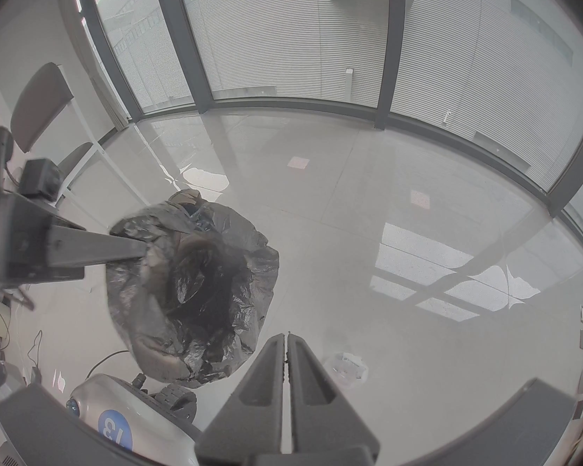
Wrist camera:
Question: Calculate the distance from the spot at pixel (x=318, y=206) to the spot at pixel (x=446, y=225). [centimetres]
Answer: About 49.8 cm, straight-line.

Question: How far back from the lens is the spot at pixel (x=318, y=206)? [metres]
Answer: The spot at pixel (x=318, y=206) sits about 0.652 m away.

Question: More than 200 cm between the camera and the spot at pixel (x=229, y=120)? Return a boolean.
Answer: false

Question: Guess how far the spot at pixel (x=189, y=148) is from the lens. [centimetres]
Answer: Somewhere near 100.9 cm.

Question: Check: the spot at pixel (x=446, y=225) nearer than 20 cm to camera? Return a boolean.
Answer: false

